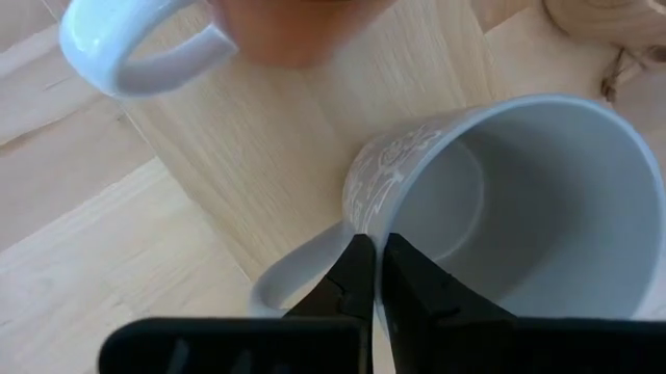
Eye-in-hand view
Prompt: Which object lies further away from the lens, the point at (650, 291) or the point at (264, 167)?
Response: The point at (264, 167)

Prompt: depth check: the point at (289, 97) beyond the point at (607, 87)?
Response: No

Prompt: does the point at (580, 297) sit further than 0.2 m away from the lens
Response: No

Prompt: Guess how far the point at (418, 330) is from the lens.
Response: 0.061 m

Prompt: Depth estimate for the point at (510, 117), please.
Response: 0.125 m

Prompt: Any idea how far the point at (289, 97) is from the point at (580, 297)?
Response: 0.161 m

